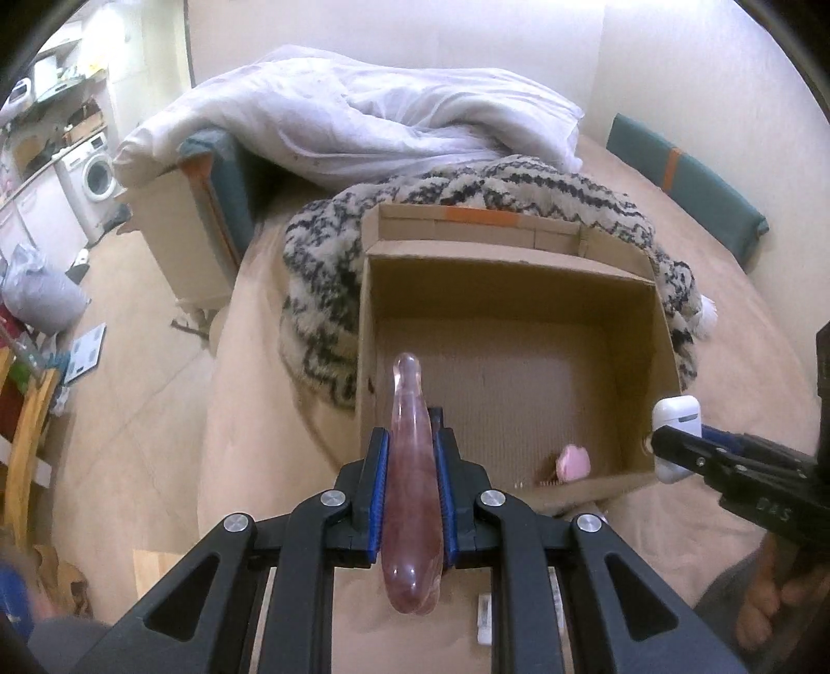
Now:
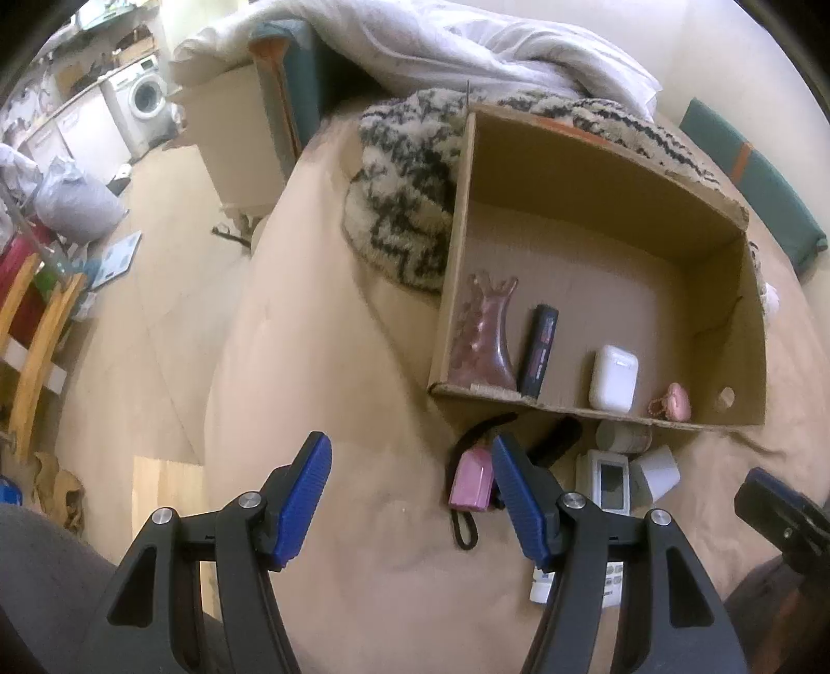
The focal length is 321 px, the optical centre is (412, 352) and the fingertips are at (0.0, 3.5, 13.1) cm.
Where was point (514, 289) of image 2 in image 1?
[426, 400]
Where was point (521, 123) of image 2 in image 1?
[410, 258]
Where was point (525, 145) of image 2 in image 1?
[420, 273]
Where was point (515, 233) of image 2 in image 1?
[426, 342]
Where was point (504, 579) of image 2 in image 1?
[453, 628]
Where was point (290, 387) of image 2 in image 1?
[261, 501]
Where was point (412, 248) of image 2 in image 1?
[338, 376]
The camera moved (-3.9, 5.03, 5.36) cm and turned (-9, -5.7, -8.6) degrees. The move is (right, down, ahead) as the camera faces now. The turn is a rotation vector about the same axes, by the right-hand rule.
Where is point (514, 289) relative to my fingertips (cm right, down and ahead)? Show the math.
Same point in image 1: (426, 400)
Lens distortion: small
With the camera's turn undone = (426, 400) rotated by (9, 5.7, 8.6) degrees = (454, 353)
Disparity in y = 353 - 289 = 64 px
Pixels from centre = 353 - 352 = 1 px
Depth = (focal length · move down - pixels from centre · move ahead) / disparity = (321 · 5.03 - 1 · 5.36) / 64 = (1614.63 - 5.36) / 64 = 1609.27 / 64 = 25.1 cm
Right of the camera ≈ 8.4 cm
Down from the camera ≈ -5.2 cm
Offset = (right, down, depth) - fingertips = (8.4, -5.2, 25.1) - (0.0, 3.5, 13.1) = (8.4, -8.7, 12.0) cm
Would closing now pinch that exact spot? no
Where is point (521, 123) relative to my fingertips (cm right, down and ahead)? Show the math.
Same point in image 1: (410, 258)
Lens distortion: too large to triangulate
Depth by eye ≈ 16.4 cm
Right of the camera ≈ 7.3 cm
Down from the camera ≈ -15.3 cm
Offset = (right, down, depth) - fingertips = (7.3, -15.3, 16.4) - (0.0, 3.5, 13.1) = (7.3, -18.8, 3.3) cm
Would closing now pinch that exact spot? no
